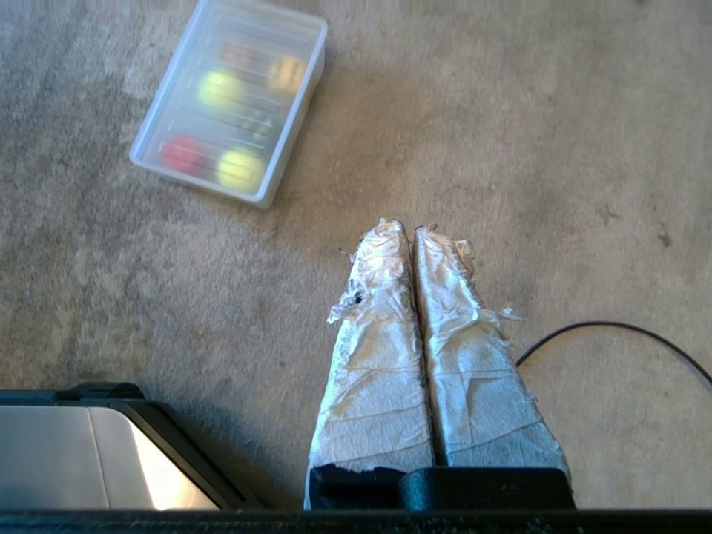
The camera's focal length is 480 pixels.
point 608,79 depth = 688mm
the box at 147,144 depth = 619mm
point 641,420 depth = 601mm
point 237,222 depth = 667mm
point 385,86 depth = 700mm
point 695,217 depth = 645mm
